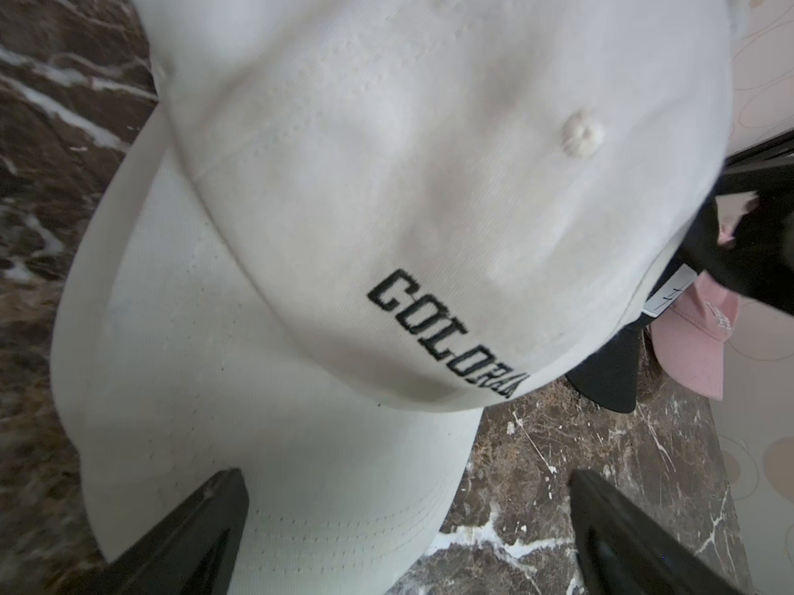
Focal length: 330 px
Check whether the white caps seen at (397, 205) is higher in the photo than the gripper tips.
Yes.
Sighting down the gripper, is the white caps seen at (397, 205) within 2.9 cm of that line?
No.
